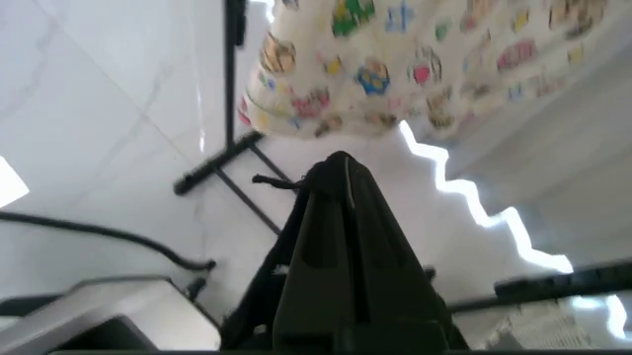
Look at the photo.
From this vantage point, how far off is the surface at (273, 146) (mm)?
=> 1059 mm
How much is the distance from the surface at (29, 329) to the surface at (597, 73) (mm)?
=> 1212 mm
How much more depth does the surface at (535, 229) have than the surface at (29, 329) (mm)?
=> 491 mm
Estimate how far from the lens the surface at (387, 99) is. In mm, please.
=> 391 mm
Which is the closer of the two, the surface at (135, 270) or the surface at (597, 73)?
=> the surface at (597, 73)
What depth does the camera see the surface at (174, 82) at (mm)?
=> 1062 mm
